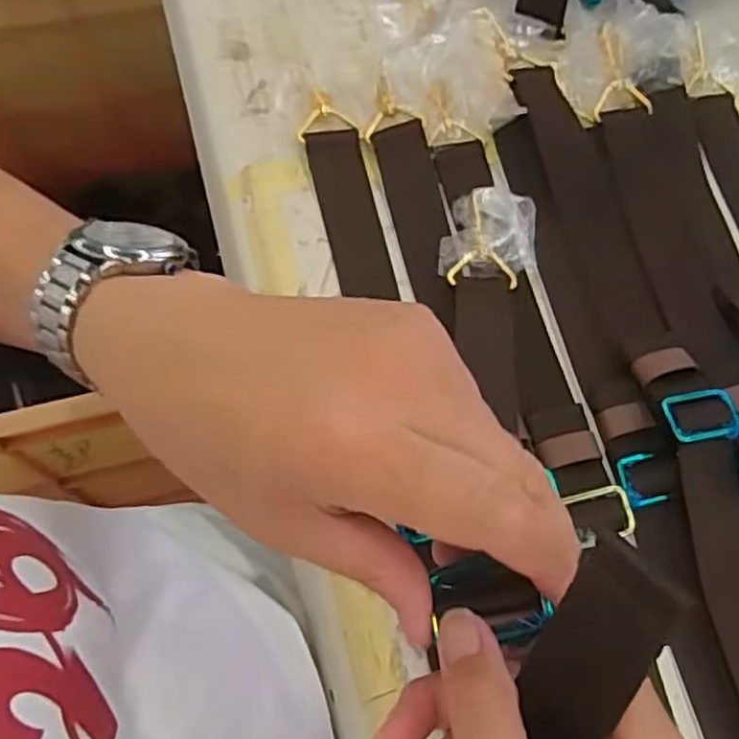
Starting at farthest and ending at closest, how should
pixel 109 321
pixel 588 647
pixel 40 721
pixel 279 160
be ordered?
pixel 279 160
pixel 109 321
pixel 40 721
pixel 588 647

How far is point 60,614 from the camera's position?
25.8 centimetres

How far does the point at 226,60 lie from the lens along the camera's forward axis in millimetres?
551

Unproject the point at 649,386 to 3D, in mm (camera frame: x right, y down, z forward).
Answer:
(167, 12, 406)

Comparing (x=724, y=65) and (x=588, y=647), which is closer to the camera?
(x=588, y=647)

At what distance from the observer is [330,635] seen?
36.6cm

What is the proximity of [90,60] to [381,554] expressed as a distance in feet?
3.73

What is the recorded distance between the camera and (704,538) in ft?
1.22

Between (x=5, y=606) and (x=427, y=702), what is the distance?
0.467 feet

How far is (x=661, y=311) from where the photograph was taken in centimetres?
44.0

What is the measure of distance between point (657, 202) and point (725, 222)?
0.05 metres

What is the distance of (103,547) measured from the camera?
0.31 meters

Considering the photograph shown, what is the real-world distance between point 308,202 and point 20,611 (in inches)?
12.91

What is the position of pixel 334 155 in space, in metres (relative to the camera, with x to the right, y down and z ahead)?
(-0.017, -0.133, 0.514)

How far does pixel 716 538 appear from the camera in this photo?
1.211 ft

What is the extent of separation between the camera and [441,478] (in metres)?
0.20

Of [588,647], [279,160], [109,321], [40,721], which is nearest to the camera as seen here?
[588,647]

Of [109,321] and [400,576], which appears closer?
[400,576]

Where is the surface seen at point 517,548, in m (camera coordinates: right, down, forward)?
(0.044, 0.054, 0.199)

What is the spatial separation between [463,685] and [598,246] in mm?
339

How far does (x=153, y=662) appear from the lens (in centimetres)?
29.2

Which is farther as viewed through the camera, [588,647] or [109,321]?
[109,321]

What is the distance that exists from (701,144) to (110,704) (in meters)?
0.51
